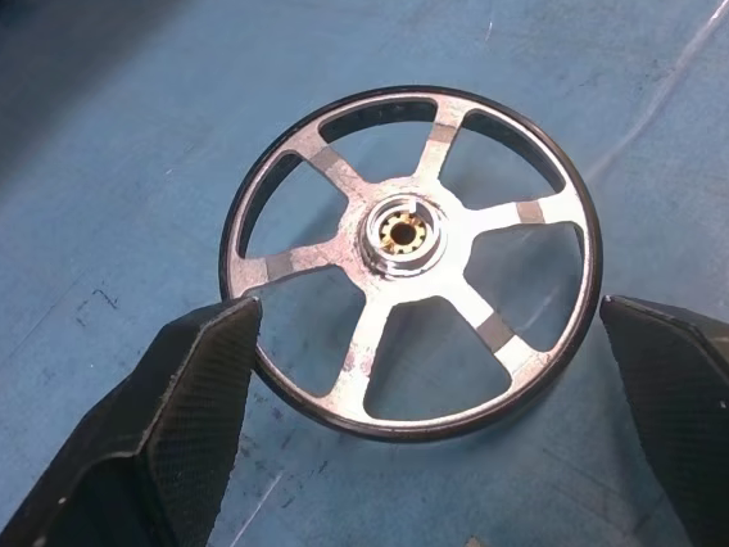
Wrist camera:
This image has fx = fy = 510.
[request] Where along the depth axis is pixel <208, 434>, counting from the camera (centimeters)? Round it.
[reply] Close to 8 centimeters.
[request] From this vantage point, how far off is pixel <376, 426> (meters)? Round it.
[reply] 0.10 meters from the camera.
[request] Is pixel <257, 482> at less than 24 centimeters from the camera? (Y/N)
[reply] Y
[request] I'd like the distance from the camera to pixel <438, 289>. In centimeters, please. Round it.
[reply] Close to 10 centimeters.
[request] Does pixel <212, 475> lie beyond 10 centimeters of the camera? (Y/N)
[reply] N
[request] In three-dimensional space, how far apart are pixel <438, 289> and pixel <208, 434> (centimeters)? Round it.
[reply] I get 5 centimeters.
